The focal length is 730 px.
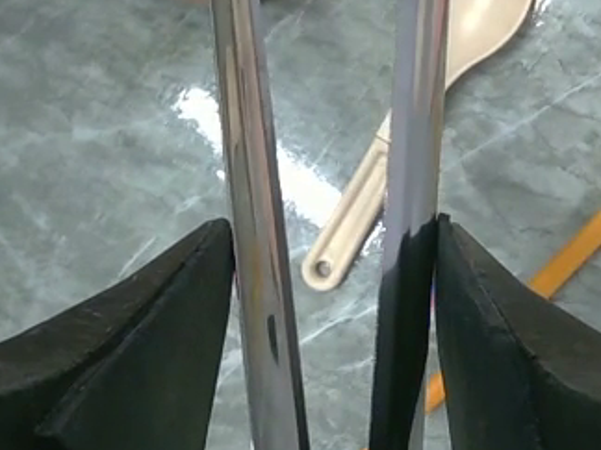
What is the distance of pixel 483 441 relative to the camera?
0.296ft

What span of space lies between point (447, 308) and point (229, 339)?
164 mm

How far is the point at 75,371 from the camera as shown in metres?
0.08

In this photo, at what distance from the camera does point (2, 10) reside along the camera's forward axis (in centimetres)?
29.3

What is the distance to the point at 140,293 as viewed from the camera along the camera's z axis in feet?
0.35

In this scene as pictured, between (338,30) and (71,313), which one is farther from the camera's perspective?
(338,30)

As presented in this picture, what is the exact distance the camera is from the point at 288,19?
254 mm

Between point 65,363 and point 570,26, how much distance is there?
0.646ft

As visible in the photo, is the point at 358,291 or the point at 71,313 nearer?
the point at 71,313

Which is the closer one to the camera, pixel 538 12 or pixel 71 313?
pixel 71 313

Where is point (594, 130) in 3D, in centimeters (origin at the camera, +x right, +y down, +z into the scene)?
(9.4, -3.0, 22.5)

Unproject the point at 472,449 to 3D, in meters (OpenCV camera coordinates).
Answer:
(0.023, 0.030, 0.099)

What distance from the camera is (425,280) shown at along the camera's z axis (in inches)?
5.44

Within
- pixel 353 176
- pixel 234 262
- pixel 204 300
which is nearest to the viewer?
pixel 204 300

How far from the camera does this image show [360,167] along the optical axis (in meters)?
0.24

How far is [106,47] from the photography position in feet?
0.92

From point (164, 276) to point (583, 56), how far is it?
0.550 feet

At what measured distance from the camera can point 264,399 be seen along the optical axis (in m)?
0.15

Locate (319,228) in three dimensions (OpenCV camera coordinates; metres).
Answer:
(0.007, 0.001, 0.260)

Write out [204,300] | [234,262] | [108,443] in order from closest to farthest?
[108,443] → [204,300] → [234,262]

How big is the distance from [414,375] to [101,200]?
0.18m

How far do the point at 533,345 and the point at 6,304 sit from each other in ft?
0.88

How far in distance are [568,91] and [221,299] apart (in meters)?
0.14
